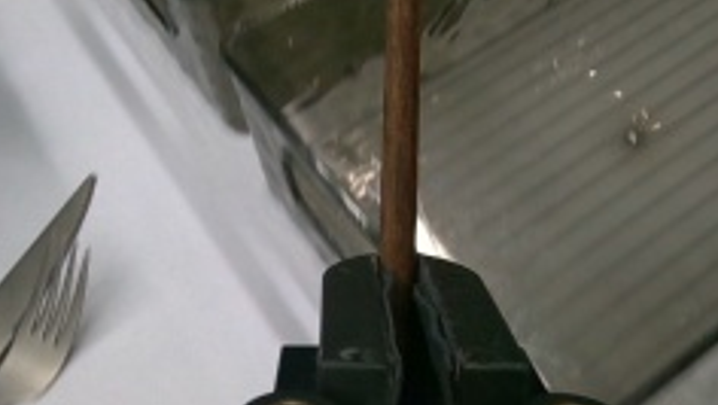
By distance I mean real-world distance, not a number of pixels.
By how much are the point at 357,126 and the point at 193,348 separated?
0.112 m

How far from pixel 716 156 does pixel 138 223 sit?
22.7cm

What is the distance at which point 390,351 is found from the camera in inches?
2.83

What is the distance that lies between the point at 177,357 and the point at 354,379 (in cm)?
17.9

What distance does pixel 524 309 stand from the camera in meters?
0.232

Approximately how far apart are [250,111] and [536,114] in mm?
126

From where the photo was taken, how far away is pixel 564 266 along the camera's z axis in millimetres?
240

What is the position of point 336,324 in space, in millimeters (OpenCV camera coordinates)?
(-3, 14, 77)

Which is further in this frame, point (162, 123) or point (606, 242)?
point (162, 123)

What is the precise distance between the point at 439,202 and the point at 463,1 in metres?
0.080

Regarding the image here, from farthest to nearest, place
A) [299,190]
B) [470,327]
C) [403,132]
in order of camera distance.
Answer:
[299,190] → [403,132] → [470,327]

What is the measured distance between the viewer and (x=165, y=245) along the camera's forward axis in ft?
0.841

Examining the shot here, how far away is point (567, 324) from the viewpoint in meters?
0.228

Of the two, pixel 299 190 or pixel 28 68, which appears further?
pixel 28 68

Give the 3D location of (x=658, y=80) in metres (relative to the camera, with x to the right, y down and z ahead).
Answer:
(0.123, -0.049, 0.281)

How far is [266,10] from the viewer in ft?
0.755

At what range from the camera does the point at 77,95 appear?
30.0 cm

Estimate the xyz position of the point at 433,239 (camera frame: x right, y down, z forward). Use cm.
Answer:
(2.8, 1.4, 24.9)

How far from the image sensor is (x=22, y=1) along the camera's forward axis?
13.22 inches

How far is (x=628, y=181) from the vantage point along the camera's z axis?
25.7 cm

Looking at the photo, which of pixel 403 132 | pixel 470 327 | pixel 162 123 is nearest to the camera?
pixel 470 327

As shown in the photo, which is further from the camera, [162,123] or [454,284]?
[162,123]

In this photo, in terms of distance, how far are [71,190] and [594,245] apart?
209 millimetres
